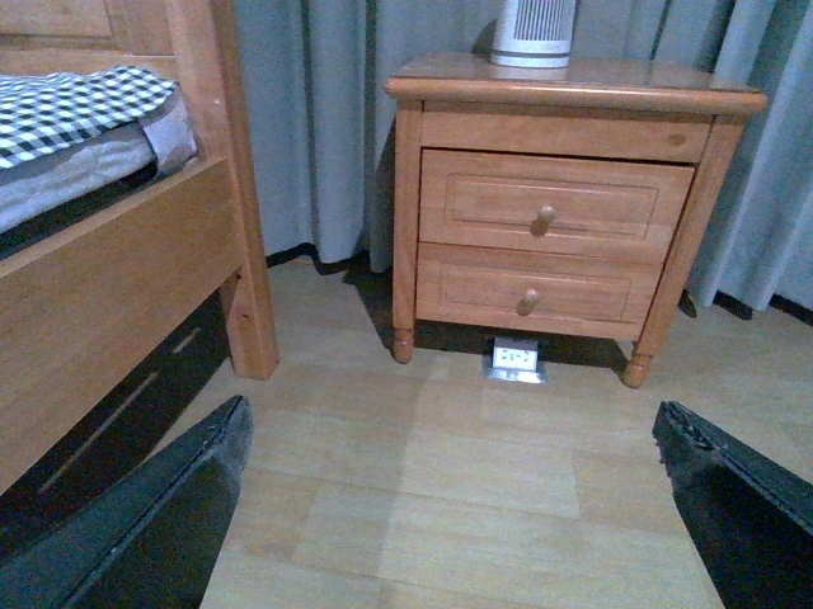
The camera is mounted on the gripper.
What would a ruler say the drawer at pixel (614, 209) is, lengthwise?
=> 36.7cm.
For the drawer at pixel (614, 209), is its width over 6cm? (yes/no)
=> Yes.
distance the round wooden knob at pixel (546, 216) and the nightstand at pixel (557, 190)
=> 3.9cm.
What distance is the drawer at pixel (614, 209) from the camera at?
=> 72.1cm.
From where this photo was taken, how far away is the nightstand?
=> 72.0cm.
